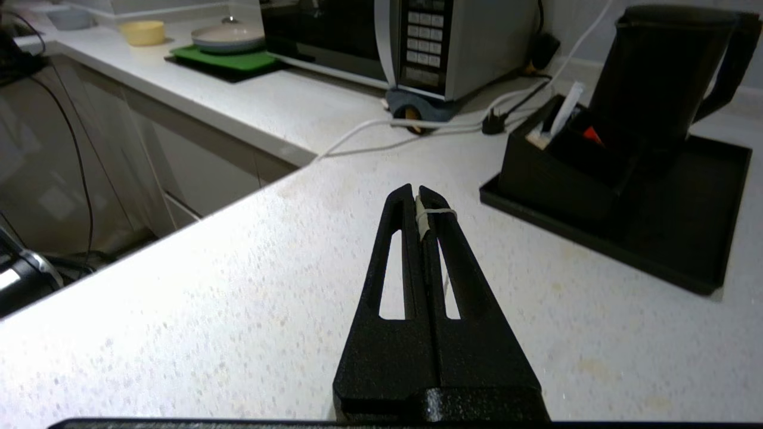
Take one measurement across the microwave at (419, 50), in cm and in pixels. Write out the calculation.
True size ≈ 55.4 cm
Edge pixels: (267, 50), (526, 50)
Size in pixels = 526 − 267 = 259 px
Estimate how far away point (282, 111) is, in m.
0.694
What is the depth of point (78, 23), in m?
1.229
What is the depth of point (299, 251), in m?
0.396
